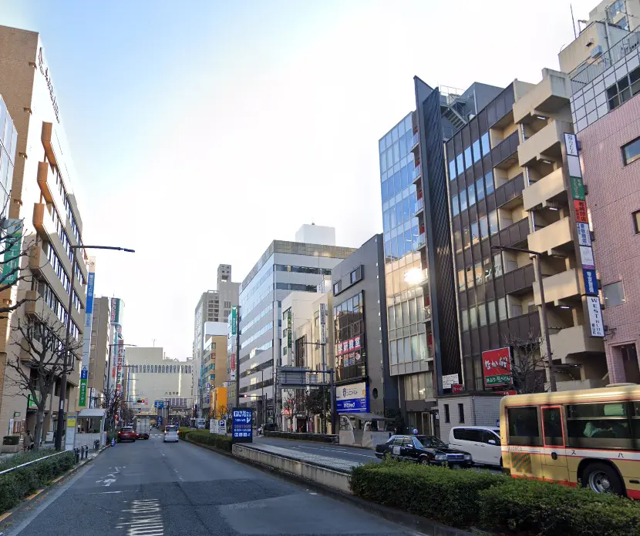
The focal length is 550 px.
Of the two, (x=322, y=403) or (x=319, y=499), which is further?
(x=322, y=403)

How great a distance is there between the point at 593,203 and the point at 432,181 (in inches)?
863

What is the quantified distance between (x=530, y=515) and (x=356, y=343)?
56609mm

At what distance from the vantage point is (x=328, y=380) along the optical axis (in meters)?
71.2

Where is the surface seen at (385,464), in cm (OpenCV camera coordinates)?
(161, 487, 1360)

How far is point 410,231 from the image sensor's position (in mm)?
54562

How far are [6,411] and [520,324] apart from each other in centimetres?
3616

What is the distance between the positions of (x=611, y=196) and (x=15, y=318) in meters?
38.1

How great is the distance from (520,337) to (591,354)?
536cm

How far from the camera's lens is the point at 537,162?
3706 centimetres

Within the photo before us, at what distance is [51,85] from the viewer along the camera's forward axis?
1831 inches

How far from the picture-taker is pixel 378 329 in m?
59.9

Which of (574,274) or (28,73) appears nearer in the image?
(574,274)

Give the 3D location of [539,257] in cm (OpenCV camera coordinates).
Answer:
(1269, -60, 3184)

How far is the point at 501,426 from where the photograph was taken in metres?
17.4

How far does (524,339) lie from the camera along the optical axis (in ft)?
121

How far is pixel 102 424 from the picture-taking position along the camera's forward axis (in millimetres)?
51312

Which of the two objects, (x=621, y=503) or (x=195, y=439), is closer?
(x=621, y=503)

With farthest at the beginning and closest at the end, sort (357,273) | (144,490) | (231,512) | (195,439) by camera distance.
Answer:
(357,273), (195,439), (144,490), (231,512)

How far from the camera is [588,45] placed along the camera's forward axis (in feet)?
125

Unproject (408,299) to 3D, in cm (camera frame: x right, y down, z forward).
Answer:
(872, 308, 5438)

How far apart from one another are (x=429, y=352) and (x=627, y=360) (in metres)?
22.5

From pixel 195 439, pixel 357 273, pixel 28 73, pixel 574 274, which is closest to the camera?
pixel 574 274
